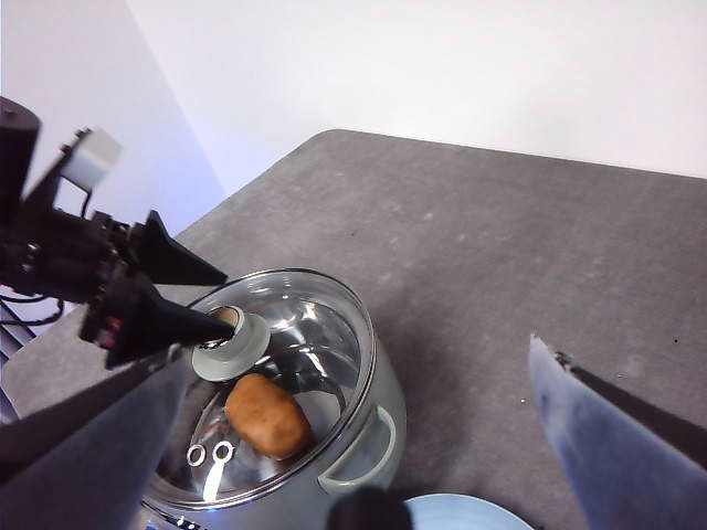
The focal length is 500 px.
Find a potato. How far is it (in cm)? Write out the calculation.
Pixel: (266, 415)
Edges: (242, 437), (293, 397)
Apparent size = sqrt((293 - 242)**2 + (437 - 397)**2) = 65 px
True size ~ 5.6 cm
Depth = focal length * true size / apparent size = 500 * 5.6 / 65 = 43.1 cm
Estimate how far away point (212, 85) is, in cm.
135.3
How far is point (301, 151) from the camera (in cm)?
109.4
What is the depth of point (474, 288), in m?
0.642
